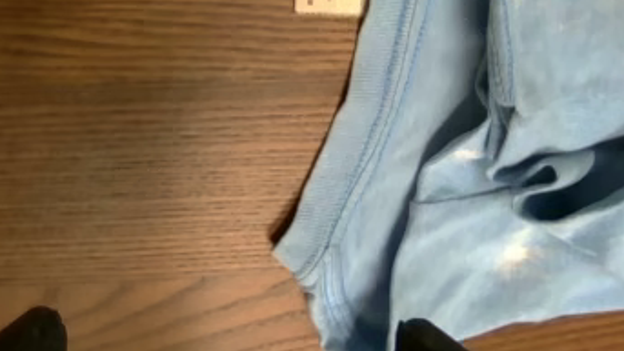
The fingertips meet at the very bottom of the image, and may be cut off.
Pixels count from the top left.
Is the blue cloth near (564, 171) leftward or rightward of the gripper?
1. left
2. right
2
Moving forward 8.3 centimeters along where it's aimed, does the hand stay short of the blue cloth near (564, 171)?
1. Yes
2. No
1
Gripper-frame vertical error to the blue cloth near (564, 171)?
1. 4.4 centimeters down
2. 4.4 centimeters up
1
